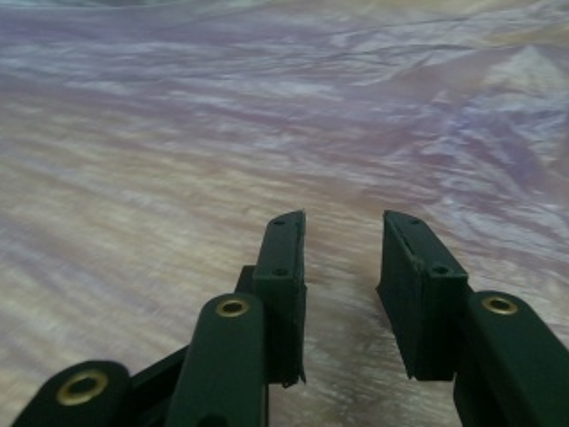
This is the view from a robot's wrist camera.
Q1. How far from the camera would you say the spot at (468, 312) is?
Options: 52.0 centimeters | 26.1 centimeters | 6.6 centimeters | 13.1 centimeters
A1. 6.6 centimeters

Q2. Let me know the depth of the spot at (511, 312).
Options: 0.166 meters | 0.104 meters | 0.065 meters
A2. 0.065 meters

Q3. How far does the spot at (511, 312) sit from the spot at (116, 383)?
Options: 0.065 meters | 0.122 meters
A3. 0.065 meters

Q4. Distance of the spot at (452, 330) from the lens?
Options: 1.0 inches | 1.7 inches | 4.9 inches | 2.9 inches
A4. 2.9 inches

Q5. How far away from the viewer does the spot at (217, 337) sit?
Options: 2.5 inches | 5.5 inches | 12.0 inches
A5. 2.5 inches

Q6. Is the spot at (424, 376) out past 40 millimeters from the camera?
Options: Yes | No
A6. Yes

